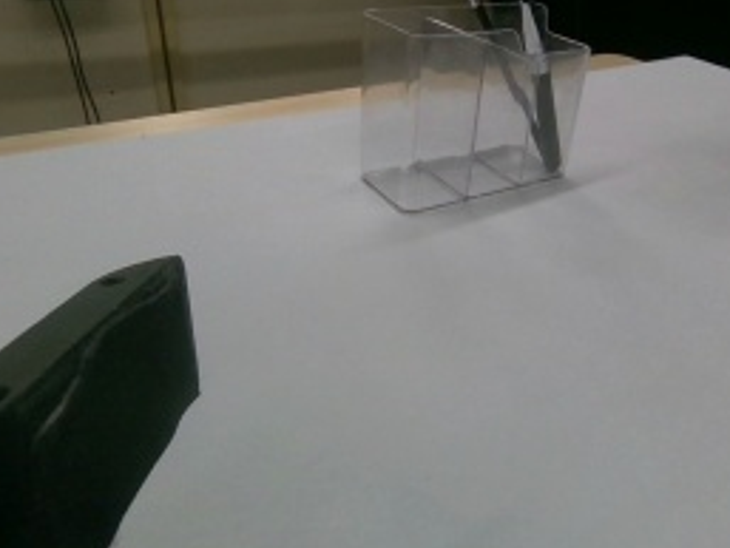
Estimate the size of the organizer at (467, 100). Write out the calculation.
Actual span ≈ 13.0 cm
Opposite edges: (362, 107), (575, 107)
Apparent span = 575 − 362 = 213 px
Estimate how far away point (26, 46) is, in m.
1.247
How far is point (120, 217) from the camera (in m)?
0.329
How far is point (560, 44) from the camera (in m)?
0.379
